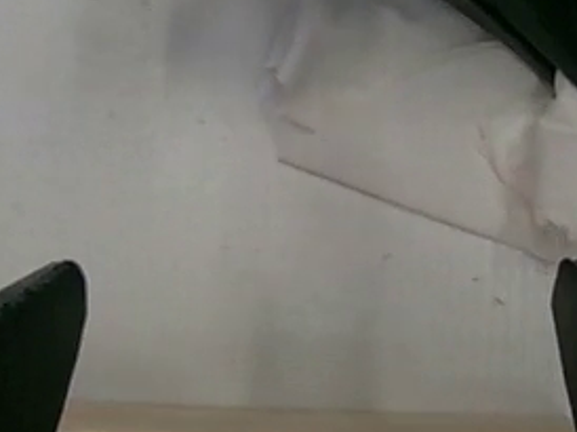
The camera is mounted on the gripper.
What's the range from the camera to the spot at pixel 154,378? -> Depth: 27.9 cm.
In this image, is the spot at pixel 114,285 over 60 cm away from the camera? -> No.
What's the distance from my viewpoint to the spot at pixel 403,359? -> About 27.2 cm from the camera.
